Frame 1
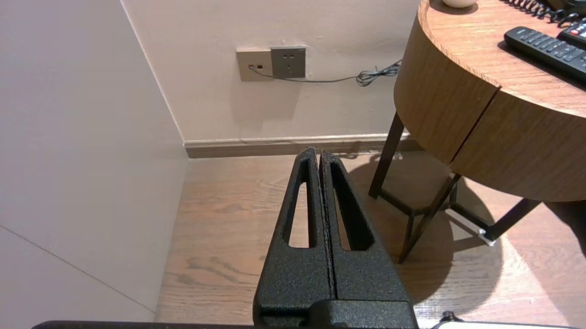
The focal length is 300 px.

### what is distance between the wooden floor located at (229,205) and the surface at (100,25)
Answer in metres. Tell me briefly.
Roughly 0.578 m.

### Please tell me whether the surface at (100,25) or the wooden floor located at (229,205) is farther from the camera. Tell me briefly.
The wooden floor located at (229,205) sits farther back.

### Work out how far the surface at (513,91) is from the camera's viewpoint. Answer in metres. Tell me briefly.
Somewhere near 0.348 m.

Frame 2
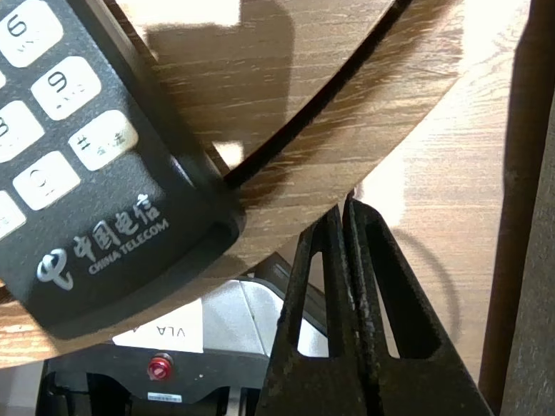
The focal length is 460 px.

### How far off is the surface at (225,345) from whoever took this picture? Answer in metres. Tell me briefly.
It's roughly 0.527 m from the lens.

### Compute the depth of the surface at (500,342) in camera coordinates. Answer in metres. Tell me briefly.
About 0.773 m from the camera.

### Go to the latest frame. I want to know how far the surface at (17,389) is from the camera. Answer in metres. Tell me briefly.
It's 0.587 m away.

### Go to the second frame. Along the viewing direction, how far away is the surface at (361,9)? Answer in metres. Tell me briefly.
Around 0.101 m.

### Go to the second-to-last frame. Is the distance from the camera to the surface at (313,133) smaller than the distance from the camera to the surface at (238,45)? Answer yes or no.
no

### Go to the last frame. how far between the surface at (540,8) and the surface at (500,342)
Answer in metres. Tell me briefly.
Somewhere around 0.526 m.

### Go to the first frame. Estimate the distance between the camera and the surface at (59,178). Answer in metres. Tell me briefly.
The surface at (59,178) sits about 0.455 m away.

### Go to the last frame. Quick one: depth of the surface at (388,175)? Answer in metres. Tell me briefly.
0.700 m.

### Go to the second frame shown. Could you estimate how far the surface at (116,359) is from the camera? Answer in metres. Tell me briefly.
Depth: 0.555 m.

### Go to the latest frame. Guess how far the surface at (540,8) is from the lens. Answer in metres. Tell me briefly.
Somewhere near 0.614 m.

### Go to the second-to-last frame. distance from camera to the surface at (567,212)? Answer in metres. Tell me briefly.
The depth is 0.897 m.

